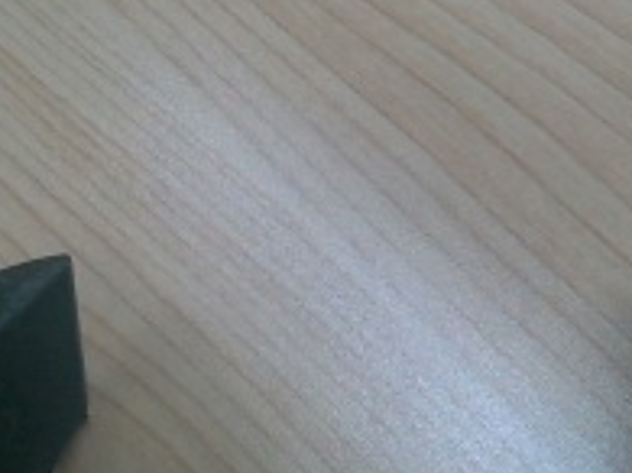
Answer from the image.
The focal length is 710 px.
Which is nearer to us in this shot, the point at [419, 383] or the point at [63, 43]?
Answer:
I'd say the point at [419, 383].
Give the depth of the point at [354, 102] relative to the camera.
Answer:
Its depth is about 12.5 cm.
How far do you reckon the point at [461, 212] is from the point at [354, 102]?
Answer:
2.8 cm or so.
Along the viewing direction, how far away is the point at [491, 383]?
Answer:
The depth is 10.0 cm.
